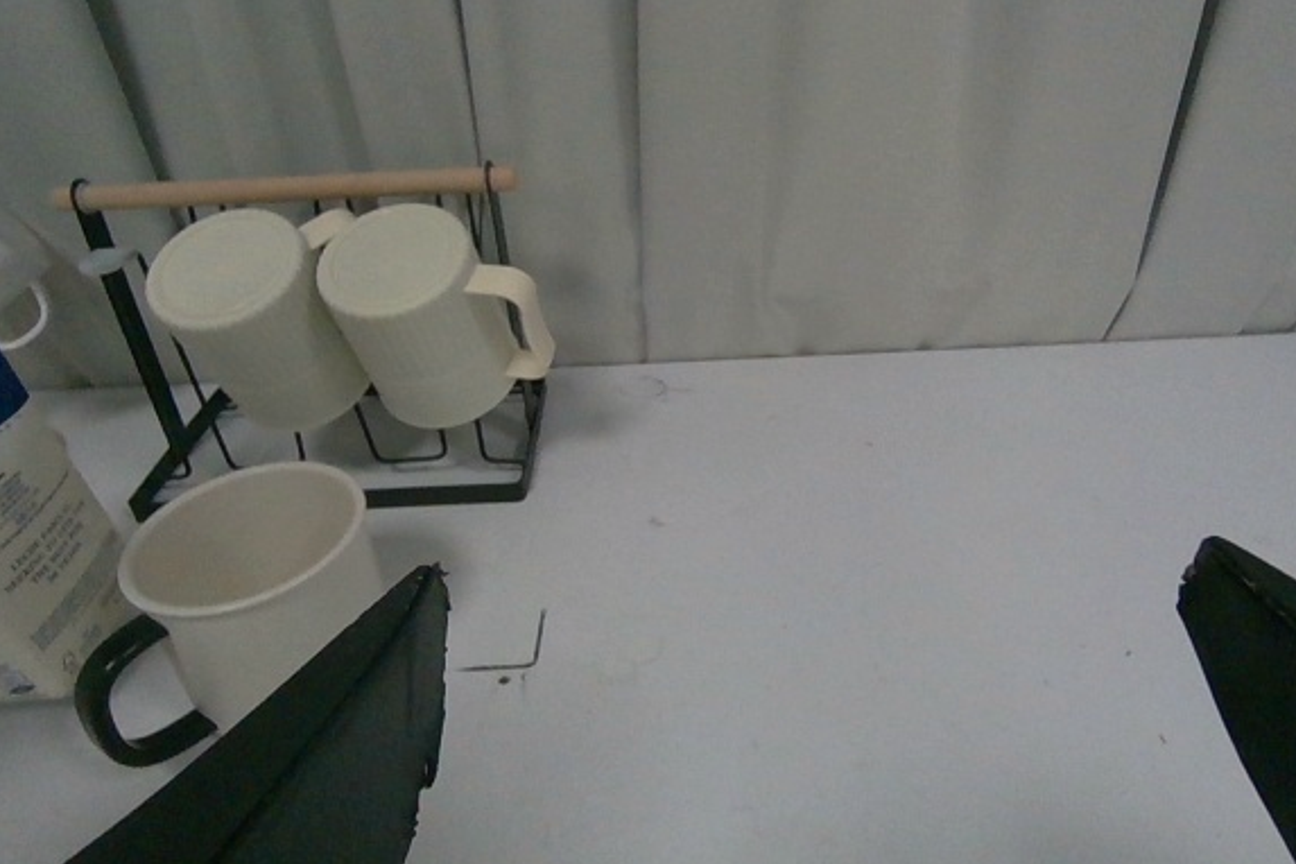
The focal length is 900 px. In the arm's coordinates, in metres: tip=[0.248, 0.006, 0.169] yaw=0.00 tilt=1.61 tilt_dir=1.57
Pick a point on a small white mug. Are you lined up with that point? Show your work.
Small white mug: pixel (231, 283)
Spot straight below the gripper: below the picture
Gap right in the picture ≈ -0.236 m
Gap up in the picture ≈ 0.317 m
Picture right, in the arm's axes = (cos(yaw), sin(yaw)) = (cos(0.00), sin(0.00)) = (1.000, 0.000)
Picture up, in the arm's axes = (-sin(yaw), cos(yaw)) = (0.000, 1.000)
Move = gap right * picture right + gap up * picture up = -0.236 * (1.000, 0.000) + 0.317 * (0.000, 1.000) = (-0.236, 0.317) m
Goal = tip + move = (0.248, 0.006) + (-0.236, 0.317) = (0.012, 0.323) m
Distance to move = sqrt((-0.236)^2 + 0.317^2) = 0.395 m
Lined up (within 0.02 m)? 0.395 >= 0.02, so no
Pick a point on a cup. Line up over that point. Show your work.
Cup: pixel (249, 571)
Spot straight below the gripper: below the picture
Gap right in the picture ≈ -0.227 m
Gap up in the picture ≈ 0.247 m
Picture right, in the arm's axes = (cos(yaw), sin(yaw)) = (cos(0.00), sin(0.00)) = (1.000, 0.000)
Picture up, in the arm's axes = (-sin(yaw), cos(yaw)) = (0.000, 1.000)
Move = gap right * picture right + gap up * picture up = -0.227 * (1.000, 0.000) + 0.247 * (0.000, 1.000) = (-0.227, 0.247) m
Goal = tip + move = (0.248, 0.006) + (-0.227, 0.247) = (0.021, 0.253) m
Distance to move = sqrt((-0.227)^2 + 0.247^2) = 0.335 m
Lined up before moving (within 0.02 m)? 0.335 >= 0.02, so no
